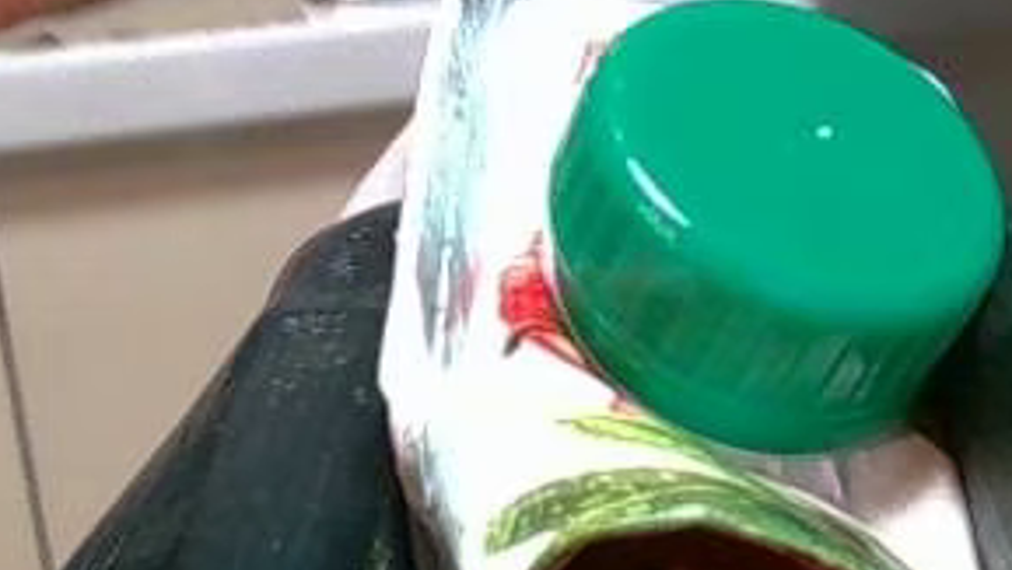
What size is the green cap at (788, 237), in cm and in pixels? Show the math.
True span: about 2.5 cm
Opposite edges: (573, 130), (961, 324)
Span in the image = sqrt((961 - 573)^2 + (324 - 130)^2) = 434 px
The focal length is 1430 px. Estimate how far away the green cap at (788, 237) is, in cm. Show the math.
Distance = focal length * true span / span in the image = 1430 * 2.5 / 434 = 8.2 cm
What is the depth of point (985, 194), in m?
0.086
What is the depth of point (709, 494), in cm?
7.5
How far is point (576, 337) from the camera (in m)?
0.083
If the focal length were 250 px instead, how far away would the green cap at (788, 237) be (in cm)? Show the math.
Distance = focal length * true span / span in the image = 250 * 2.5 / 434 = 1.4 cm
